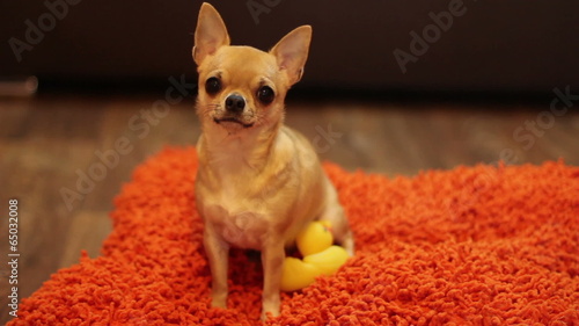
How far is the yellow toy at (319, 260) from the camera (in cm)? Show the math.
Endpoints: (280, 288), (343, 248)
Real size ~ 6.7 cm
Size in pixels = sqrt((343 - 280)**2 + (288 - 248)**2) = 75 px
Focal length ~ 1110 px
Distance from the camera = focal length * real size / size in pixels = 1110 * 6.7 / 75 = 99.2 cm
